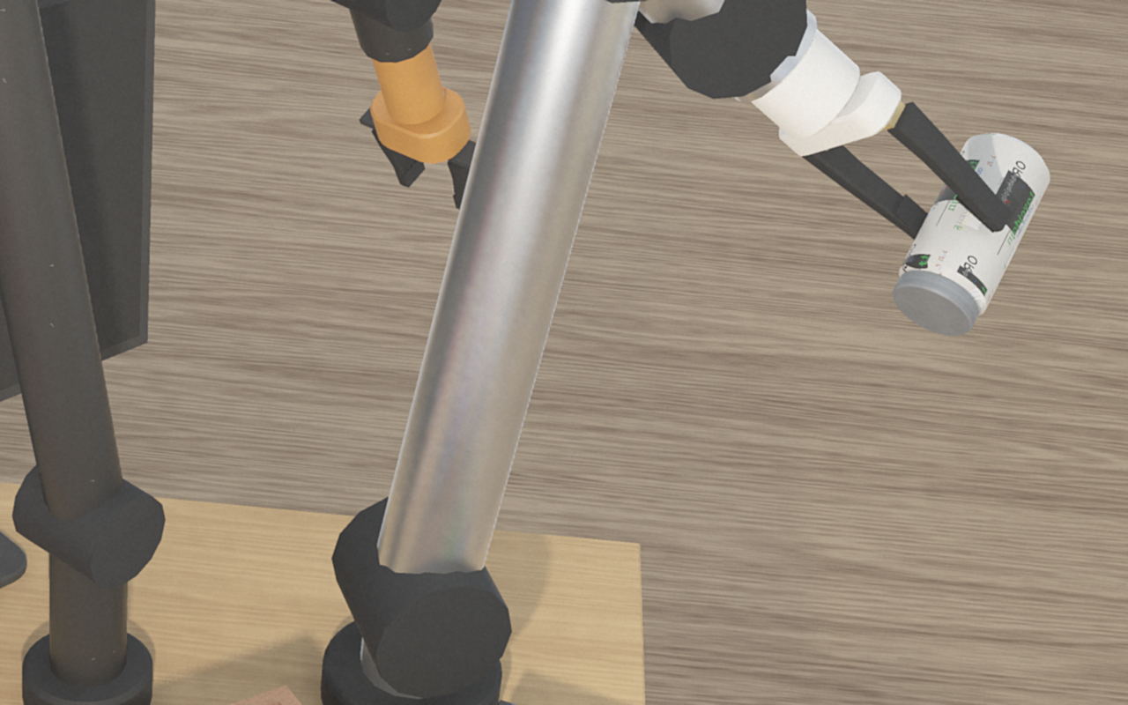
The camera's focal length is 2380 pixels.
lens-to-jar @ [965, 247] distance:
171 cm.
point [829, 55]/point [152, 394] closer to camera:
Point [829, 55].
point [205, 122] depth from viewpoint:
406 cm.
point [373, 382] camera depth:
347 cm.
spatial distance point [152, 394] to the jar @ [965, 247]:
189 cm.
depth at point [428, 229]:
385 cm.
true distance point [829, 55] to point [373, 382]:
188 cm.
